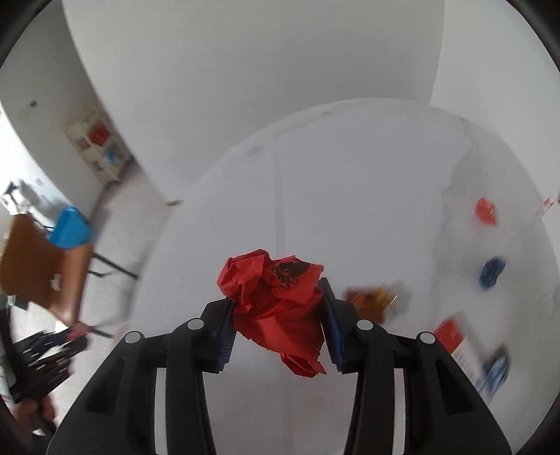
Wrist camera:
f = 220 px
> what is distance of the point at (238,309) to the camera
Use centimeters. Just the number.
9.8
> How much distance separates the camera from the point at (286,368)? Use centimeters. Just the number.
21.3
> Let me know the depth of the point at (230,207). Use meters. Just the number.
0.348
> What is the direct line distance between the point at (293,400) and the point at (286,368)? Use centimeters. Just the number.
4.3
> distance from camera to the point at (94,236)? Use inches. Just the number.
55.2
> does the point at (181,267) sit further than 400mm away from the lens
Nope.
